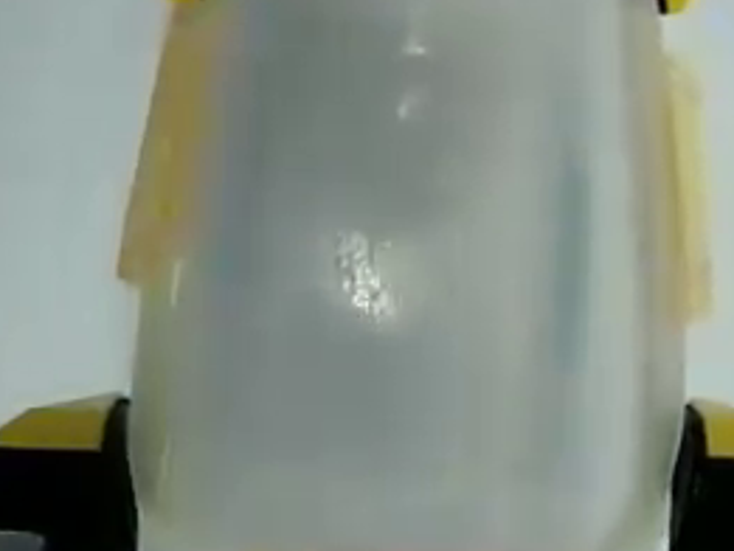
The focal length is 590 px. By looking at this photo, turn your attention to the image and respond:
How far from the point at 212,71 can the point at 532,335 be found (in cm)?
9.7

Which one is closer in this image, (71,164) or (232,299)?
(232,299)

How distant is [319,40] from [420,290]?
0.211ft

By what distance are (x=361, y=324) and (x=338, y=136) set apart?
0.043m

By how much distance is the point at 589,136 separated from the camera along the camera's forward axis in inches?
5.24

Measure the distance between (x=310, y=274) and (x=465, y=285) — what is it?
0.034 metres

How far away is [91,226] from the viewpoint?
18.3 cm

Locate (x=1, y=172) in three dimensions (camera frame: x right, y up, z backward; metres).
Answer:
(-0.132, 0.030, -0.185)

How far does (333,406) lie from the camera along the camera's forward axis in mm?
127

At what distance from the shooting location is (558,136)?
13.3 cm

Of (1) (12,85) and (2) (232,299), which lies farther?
(1) (12,85)

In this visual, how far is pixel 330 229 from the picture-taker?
13.2 cm

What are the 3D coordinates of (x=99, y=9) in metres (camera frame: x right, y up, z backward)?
(-0.104, 0.096, -0.194)

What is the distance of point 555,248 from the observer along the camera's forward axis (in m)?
0.130

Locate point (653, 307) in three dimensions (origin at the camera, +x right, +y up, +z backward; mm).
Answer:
(67, -10, -131)

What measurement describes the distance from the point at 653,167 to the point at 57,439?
0.142 m

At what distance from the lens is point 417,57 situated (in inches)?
5.31

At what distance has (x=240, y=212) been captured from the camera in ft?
0.437

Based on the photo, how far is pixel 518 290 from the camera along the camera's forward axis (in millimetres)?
129

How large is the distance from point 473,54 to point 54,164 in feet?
0.477

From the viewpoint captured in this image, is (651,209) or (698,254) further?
(698,254)
